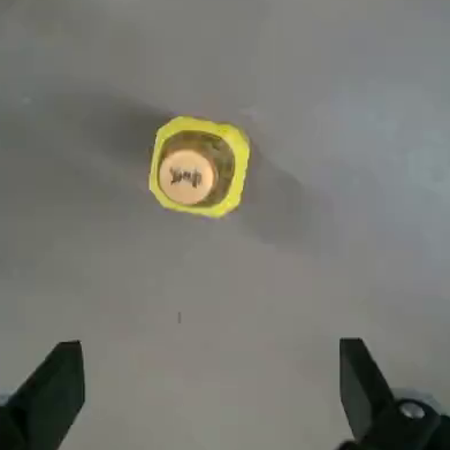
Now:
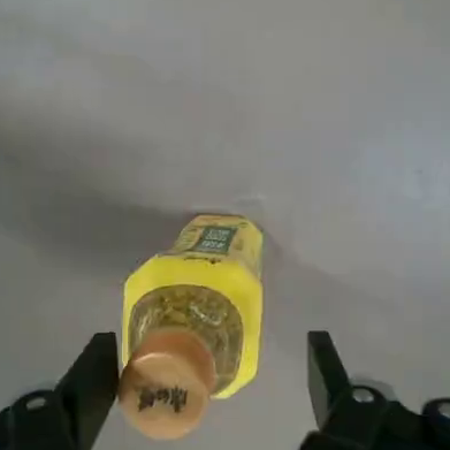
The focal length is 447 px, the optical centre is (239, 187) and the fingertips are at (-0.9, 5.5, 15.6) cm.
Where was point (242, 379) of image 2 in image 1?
[229, 202]
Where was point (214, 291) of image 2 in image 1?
[221, 138]
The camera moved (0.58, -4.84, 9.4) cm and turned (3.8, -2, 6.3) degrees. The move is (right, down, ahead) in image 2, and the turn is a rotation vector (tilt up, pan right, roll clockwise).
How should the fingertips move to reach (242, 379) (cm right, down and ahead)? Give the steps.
Same point in image 1: (229, 202)
Lens distortion: small
Without the rotation = (229, 202) rotated by (-3.8, 2, -6.3) degrees = (248, 232)
Disparity in y = 232 - 379 = -147 px
Pixels from centre = 232 - 187 = 45 px
Depth = (focal length * move down - pixels from centre * move ahead) / disparity = (447 * (-4.84) - 45 * 9.4) / (-147) = (-2163.48 - 423) / (-147) = -2586.48 / (-147) = 17.6 cm
Right of the camera = (x - centre x) * depth / focal length = (242 - 239) * 17.6 / 447 = 0.1 cm
Down from the camera = (y - centre y) * depth / focal length = (379 - 187) * 17.6 / 447 = 7.6 cm
Offset = (right, down, depth) - fingertips = (0.1, 7.6, 17.6) - (-0.9, 5.5, 15.6) = (1.0, 2.1, 2.0) cm
Is that point where the fingertips would close? no
